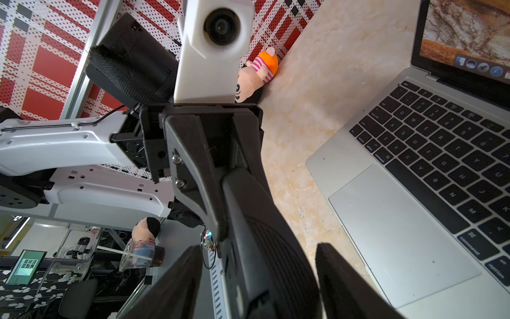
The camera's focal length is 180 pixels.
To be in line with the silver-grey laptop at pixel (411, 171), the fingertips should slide 7.5 inches right.
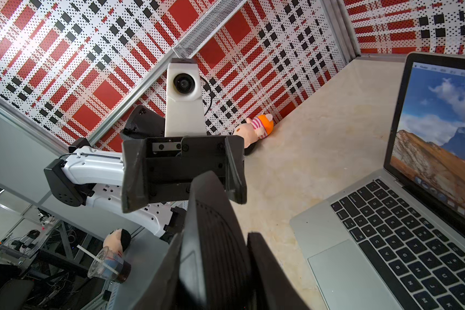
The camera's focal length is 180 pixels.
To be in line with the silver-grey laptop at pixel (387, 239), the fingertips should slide 10.7 inches right.
